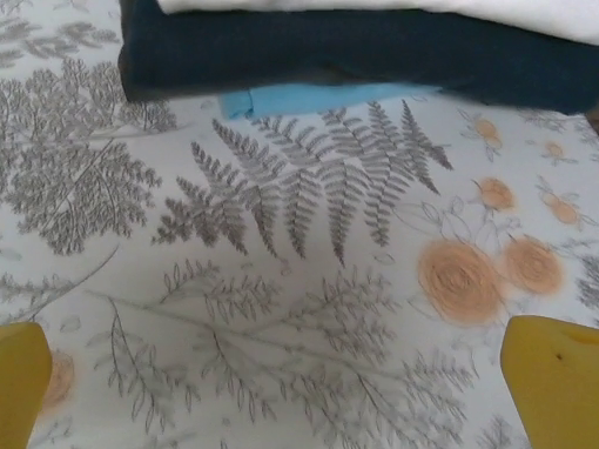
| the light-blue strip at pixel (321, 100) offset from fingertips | right 27 millimeters; up 0 millimeters; forward 166 millimeters |
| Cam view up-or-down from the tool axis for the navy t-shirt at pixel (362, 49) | up |
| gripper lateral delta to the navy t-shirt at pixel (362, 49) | right 40 millimeters |
